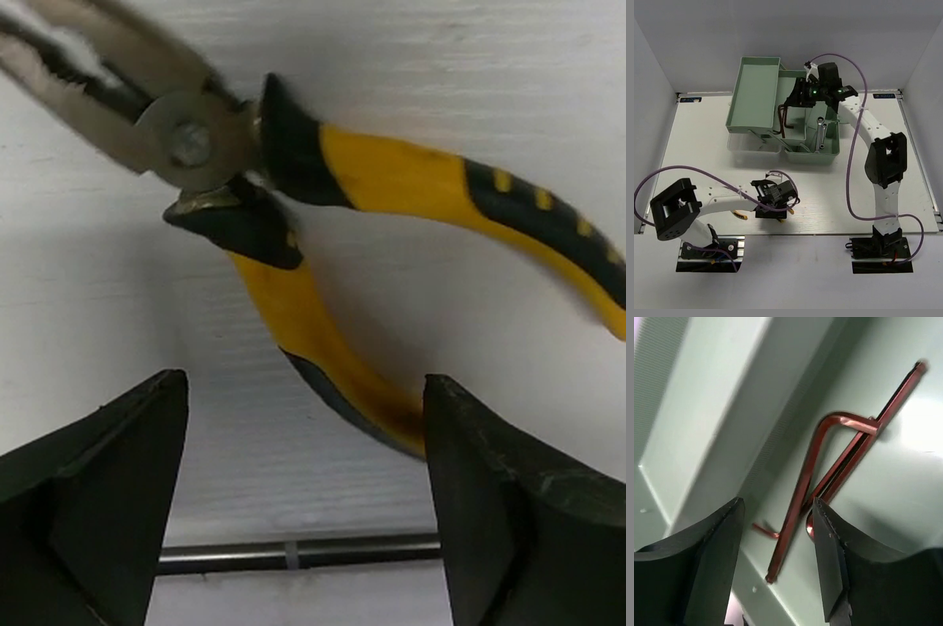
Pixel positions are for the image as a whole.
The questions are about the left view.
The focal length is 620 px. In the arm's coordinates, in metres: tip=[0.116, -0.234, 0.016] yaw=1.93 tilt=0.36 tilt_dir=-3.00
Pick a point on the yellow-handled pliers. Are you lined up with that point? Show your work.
Yellow-handled pliers: pixel (384, 192)
Spot straight below the gripper: (300, 376)
Error right in the picture ≈ 0.016 m
Error up in the picture ≈ 0.052 m
Picture right, in the arm's axes = (cos(yaw), sin(yaw)) = (cos(1.93), sin(1.93)) = (-0.352, 0.936)
Picture up, in the arm's axes = (-sin(yaw), cos(yaw)) = (-0.936, -0.352)
Move = error right × picture right + error up × picture up = 0.016 × (-0.352, 0.936) + 0.052 × (-0.936, -0.352) = (-0.054, -0.003) m
New position = tip + move = (0.116, -0.234) + (-0.054, -0.003) = (0.062, -0.237) m
Distance to move = √((-0.054)² + (-0.003)²) = 0.054 m
Lined up (within 0.02 m)? 0.054 ≥ 0.02, so no
